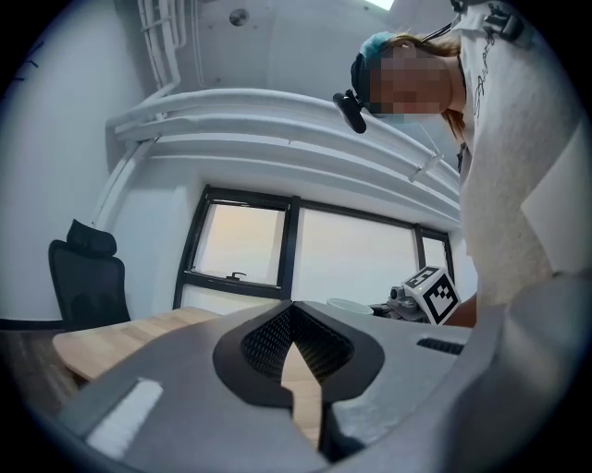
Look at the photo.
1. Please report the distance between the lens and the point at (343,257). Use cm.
131.9 cm
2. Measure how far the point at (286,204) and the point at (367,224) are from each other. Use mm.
943 mm
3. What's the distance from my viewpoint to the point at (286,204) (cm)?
134.1 cm
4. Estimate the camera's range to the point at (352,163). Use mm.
1131 mm
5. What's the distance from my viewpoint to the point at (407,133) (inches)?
32.4 in
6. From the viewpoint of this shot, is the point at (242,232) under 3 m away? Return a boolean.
True
